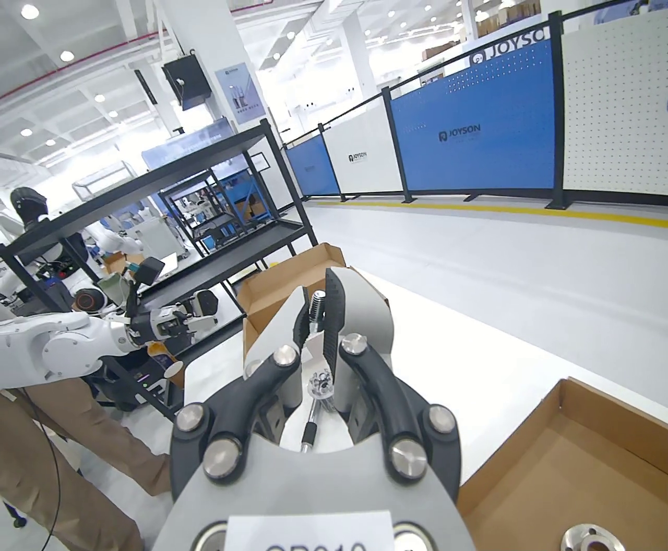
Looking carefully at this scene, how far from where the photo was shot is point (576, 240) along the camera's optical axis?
131.5 centimetres

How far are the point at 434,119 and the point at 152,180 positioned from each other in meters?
2.11

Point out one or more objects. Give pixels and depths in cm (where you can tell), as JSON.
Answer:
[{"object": "round flange", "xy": [589, 541]}, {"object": "threaded bolt", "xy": [315, 307], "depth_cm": 12.5}]

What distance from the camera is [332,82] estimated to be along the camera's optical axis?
4.56m

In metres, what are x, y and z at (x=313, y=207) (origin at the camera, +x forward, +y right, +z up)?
(4.428, -0.235, 1.113)

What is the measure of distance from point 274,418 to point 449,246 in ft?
6.47

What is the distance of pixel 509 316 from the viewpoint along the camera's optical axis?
1.14 metres

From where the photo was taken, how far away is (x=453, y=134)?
6.236 feet

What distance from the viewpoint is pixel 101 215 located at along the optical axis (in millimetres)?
752

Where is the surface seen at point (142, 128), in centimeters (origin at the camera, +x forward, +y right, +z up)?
(438.0, -334.3, 262.6)

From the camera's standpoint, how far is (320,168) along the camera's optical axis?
3.85 m

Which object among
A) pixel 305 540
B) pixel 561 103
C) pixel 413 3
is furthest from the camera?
pixel 413 3

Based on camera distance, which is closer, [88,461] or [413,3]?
[88,461]

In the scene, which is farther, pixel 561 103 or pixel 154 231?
pixel 154 231

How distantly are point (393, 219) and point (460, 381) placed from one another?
2.42 meters

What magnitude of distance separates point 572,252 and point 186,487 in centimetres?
182.6

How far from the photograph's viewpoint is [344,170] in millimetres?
3365

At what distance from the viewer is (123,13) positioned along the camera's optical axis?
2.47 metres
